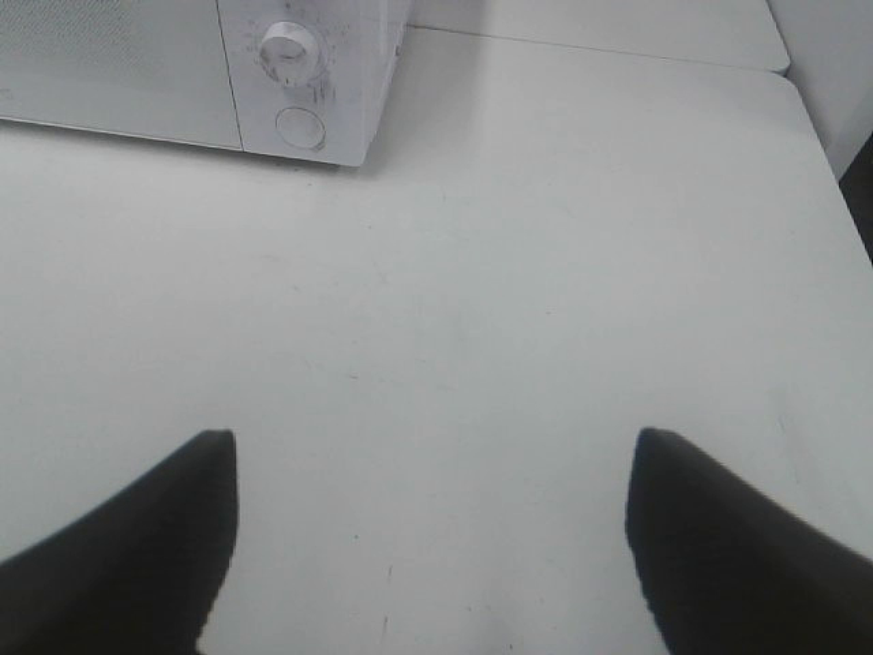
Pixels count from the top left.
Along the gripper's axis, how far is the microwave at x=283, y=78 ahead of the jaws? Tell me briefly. Something like 369 mm.
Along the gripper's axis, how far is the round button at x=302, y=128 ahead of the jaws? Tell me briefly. Something like 408 mm.
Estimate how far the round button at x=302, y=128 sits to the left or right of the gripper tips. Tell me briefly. 89 mm left, roughly.
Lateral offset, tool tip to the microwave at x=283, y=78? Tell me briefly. Best guess: 92 mm left.
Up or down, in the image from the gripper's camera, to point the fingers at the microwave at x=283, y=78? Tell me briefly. Up, in the camera frame.
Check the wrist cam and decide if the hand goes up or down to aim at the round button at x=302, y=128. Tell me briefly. The gripper should go up.
